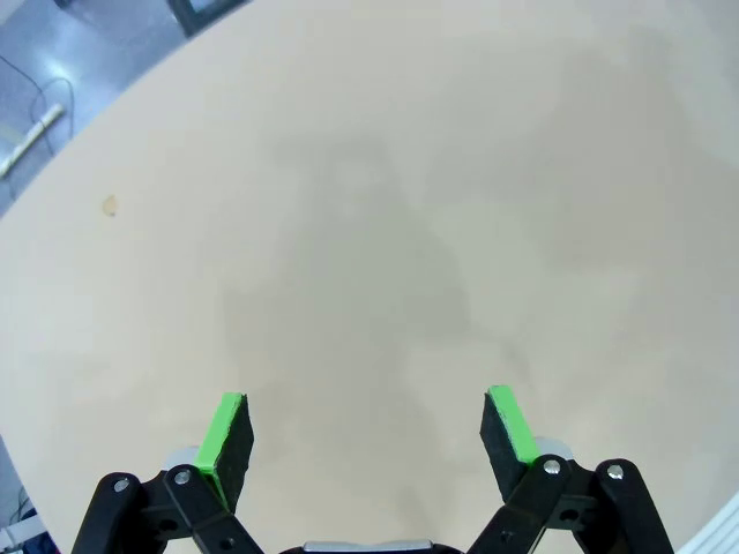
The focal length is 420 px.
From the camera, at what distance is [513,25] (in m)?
0.284

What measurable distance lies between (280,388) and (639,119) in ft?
1.110

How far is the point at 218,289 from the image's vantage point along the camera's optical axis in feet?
0.921

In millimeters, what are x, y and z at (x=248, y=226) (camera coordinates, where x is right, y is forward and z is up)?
(-84, 284, 40)

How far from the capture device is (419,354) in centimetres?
26.3

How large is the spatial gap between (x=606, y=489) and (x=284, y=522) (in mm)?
237

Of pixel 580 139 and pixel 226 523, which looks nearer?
pixel 226 523

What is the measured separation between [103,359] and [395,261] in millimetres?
241

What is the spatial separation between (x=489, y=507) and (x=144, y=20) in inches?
78.37

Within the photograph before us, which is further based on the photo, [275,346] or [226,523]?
[275,346]

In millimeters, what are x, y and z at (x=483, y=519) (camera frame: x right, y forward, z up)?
(78, 246, -160)

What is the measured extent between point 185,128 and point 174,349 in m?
0.173

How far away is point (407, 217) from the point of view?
0.898 feet

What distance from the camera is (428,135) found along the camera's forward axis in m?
0.279

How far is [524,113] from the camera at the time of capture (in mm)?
275

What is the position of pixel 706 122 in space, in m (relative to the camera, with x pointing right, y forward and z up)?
(0.293, 0.260, 0.140)

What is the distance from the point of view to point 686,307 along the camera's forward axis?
0.247m

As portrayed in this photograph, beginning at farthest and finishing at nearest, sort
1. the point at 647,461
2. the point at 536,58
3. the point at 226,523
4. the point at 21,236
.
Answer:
the point at 21,236
the point at 536,58
the point at 647,461
the point at 226,523

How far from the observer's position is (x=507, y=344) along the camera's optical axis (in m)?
0.258

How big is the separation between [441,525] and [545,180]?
0.247 meters

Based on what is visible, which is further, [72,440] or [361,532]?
[72,440]

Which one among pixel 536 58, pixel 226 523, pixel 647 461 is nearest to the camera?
pixel 226 523

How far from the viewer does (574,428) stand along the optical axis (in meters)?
0.247
